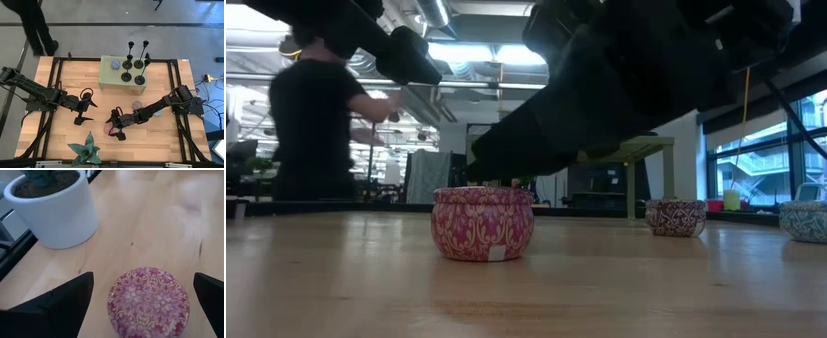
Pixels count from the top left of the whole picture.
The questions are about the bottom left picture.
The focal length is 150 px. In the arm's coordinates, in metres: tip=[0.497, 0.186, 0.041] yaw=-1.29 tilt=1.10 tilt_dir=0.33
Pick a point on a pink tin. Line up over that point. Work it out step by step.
Pink tin: at (148, 302)
Going straight down, the gripper lands at: (146, 288)
Offset right in the picture ≈ 0.001 m
Offset up in the picture ≈ -0.011 m
Picture right, in the arm's axes = (cos(yaw), sin(yaw)) = (cos(-1.29), sin(-1.29)) = (0.277, -0.961)
Picture up, in the arm's axes = (-sin(yaw), cos(yaw)) = (0.961, 0.277)
Move = offset right · picture right + offset up · picture up = 0.001 · (0.277, -0.961) + (-0.011) · (0.961, 0.277) = (-0.010, -0.004) m
Goal = tip + move = (0.497, 0.186) + (-0.010, -0.004) = (0.487, 0.182) m
Distance to move = √((-0.010)² + (-0.004)²) = 0.011 m
Lined up already (within 0.02 m)? 0.011 < 0.02, so yes
